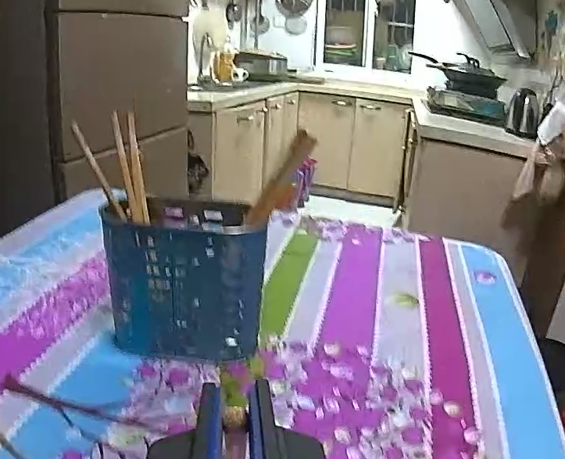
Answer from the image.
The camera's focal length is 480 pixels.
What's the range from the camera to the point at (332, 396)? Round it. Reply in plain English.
Estimated at 16 inches.
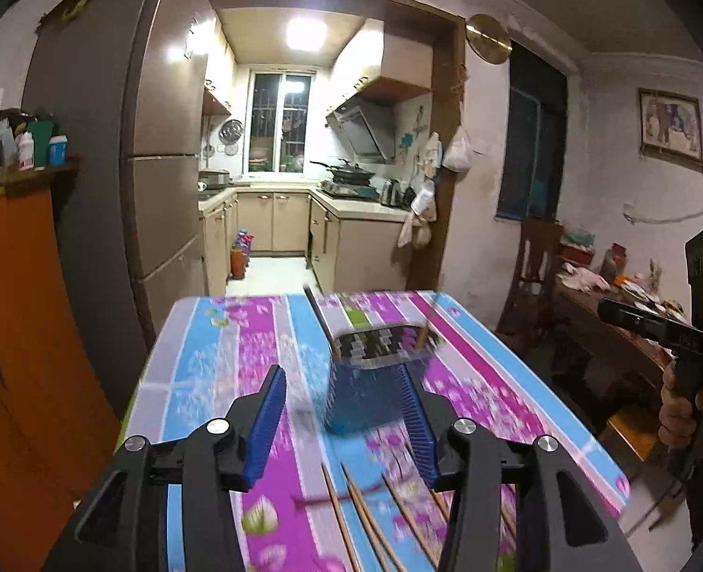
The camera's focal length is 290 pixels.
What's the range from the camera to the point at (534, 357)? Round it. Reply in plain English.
Estimated at 70 inches.
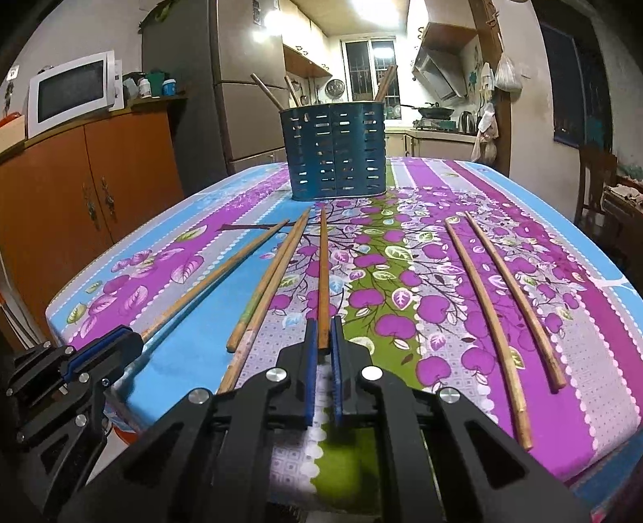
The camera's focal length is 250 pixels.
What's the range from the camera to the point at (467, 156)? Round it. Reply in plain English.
Estimated at 55 inches.
